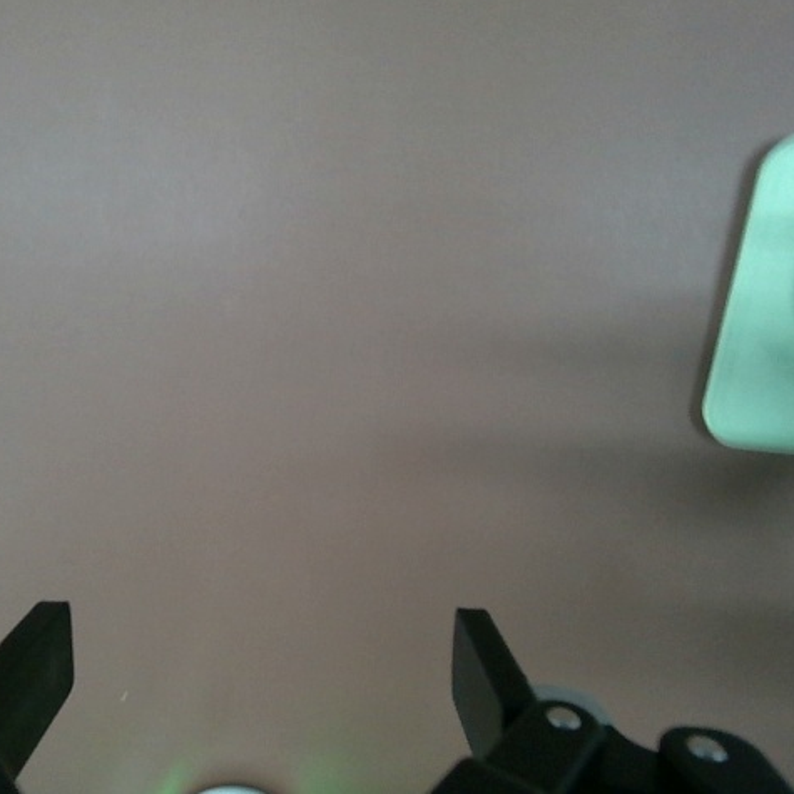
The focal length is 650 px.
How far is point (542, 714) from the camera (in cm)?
10.8
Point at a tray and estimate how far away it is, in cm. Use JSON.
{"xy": [768, 325], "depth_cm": 56.9}
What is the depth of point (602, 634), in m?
0.636
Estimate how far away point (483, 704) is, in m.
0.125
